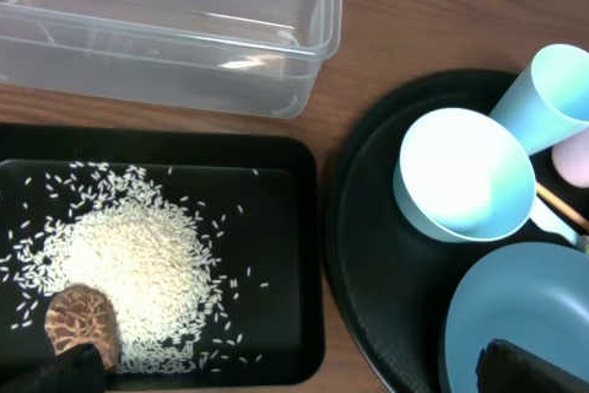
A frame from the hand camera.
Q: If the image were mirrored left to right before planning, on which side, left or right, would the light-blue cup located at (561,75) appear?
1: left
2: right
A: 1
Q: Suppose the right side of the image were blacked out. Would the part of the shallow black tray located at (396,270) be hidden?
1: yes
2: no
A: 1
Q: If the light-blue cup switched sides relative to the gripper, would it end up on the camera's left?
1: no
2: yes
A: 2
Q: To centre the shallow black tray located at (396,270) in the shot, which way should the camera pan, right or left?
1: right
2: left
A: 1
